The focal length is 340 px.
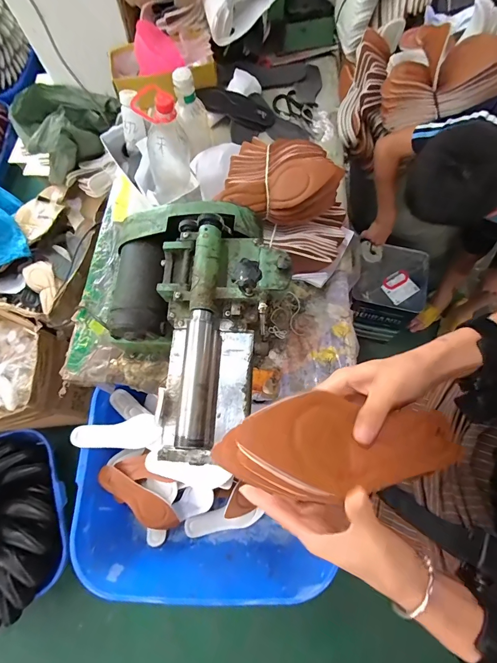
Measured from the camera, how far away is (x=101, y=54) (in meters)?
0.963

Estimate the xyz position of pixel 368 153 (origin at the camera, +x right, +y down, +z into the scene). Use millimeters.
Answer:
(326, -482, 910)

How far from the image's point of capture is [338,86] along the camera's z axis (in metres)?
0.897

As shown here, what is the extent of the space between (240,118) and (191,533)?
3.548 ft

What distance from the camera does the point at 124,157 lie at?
0.835 metres

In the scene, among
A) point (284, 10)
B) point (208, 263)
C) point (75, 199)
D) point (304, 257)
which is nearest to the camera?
point (208, 263)

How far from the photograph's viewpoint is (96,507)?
30.82 inches

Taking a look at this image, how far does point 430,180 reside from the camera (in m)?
0.608

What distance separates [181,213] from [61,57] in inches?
33.91

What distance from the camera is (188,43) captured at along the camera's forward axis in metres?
0.907

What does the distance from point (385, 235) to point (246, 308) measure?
2.201ft

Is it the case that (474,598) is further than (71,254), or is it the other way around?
(71,254)

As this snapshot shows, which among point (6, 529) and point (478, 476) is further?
point (6, 529)

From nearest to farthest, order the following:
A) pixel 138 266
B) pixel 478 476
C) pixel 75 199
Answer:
pixel 478 476 → pixel 138 266 → pixel 75 199

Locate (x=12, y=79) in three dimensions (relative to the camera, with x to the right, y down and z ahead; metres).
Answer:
(-1.217, -1.295, 1.730)

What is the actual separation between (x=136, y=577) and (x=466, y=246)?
1277 mm

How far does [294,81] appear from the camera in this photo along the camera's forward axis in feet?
3.209

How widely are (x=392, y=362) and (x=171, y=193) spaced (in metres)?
0.639

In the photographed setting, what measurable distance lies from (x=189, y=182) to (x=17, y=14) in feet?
2.355

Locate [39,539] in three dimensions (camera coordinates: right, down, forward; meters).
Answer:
(-0.630, 0.627, 1.014)

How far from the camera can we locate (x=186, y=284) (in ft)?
1.613

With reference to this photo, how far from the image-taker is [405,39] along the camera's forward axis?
2.279ft

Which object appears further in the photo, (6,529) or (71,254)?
(71,254)
